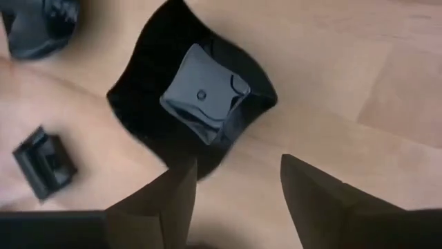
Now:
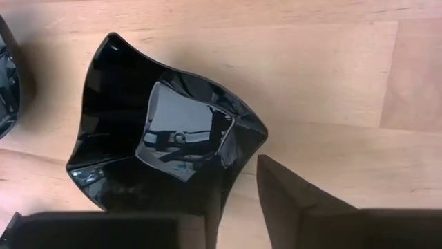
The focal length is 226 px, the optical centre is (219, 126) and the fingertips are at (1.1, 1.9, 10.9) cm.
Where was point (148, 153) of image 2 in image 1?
[169, 103]
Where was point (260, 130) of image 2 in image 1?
[270, 96]
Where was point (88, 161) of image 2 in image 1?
[123, 94]
